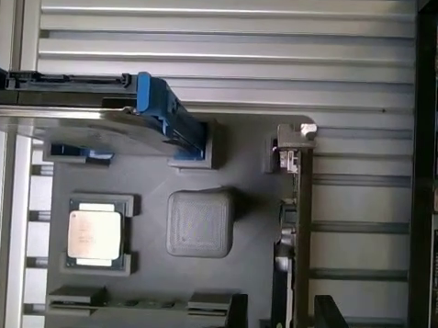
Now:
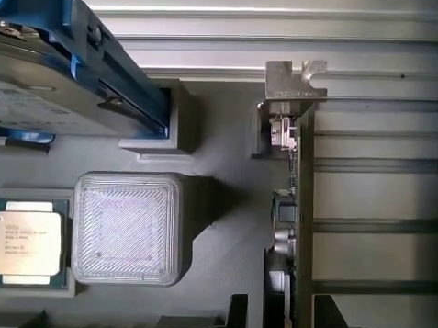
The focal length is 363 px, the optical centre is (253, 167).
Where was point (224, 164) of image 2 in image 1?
[243, 177]
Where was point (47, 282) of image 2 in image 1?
[109, 264]
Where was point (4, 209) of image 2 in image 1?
[78, 209]
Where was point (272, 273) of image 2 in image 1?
[279, 258]
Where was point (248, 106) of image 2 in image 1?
[263, 133]
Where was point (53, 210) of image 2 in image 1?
[114, 210]
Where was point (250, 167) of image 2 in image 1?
[263, 179]
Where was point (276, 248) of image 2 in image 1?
[282, 241]
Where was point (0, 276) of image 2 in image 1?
[75, 258]
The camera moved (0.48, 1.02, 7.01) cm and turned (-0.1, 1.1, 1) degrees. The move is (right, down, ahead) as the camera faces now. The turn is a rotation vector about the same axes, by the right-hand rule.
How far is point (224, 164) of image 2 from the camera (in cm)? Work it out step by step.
In image 1: (243, 177)
Lens distortion: small
Without the rotation = (243, 177) rotated by (0.1, -1.1, -1) degrees = (236, 177)
Parallax in y = 177 - 164 = 13 px
Pixels from centre = 177 - 167 = 10 px
Depth = (focal length * move down - pixels from centre * move ahead) / parallax = (363 * 1.02 - 10 * 7.01) / 13 = (370.26 - 70.1) / 13 = 300.16 / 13 = 23.1 cm
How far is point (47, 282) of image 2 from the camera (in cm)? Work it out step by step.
In image 1: (109, 264)
Lens distortion: small
Without the rotation = (109, 264) rotated by (0.1, -1.1, -1) degrees = (103, 267)
Parallax in x = 103 - 47 = 56 px
Pixels from centre = 103 - 253 = -150 px
Depth = (focal length * move right - pixels from centre * move ahead) / parallax = (363 * 0.48 - (-150) * 7.01) / 56 = (174.24 - (-1051.5)) / 56 = 1225.74 / 56 = 21.9 cm
